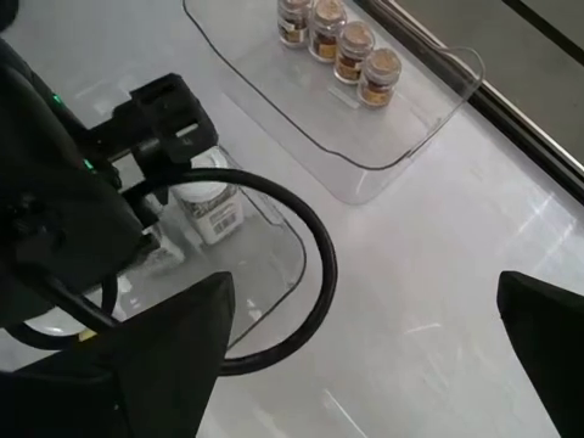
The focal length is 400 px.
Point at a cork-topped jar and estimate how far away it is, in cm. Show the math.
Pixel: (321, 28)
Edges: (310, 25), (338, 33)
Size in pixels = √((338 - 310)² + (33 - 25)²) = 29 px
Actual size ≈ 3.2 cm
Distance from the camera = focal length · actual size / size in pixels = 400 · 3.2 / 29 = 44.1 cm
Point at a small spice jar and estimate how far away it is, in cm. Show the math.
Pixel: (381, 71)
Edges: (372, 106), (386, 49)
Size in pixels = √((386 - 372)² + (106 - 49)²) = 59 px
Actual size ≈ 6.1 cm
Distance from the camera = focal length · actual size / size in pixels = 400 · 6.1 / 59 = 41.4 cm
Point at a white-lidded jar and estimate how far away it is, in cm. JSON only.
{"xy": [211, 200], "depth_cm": 29.6}
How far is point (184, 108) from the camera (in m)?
0.228
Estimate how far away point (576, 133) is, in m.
1.577
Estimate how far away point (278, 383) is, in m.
0.351
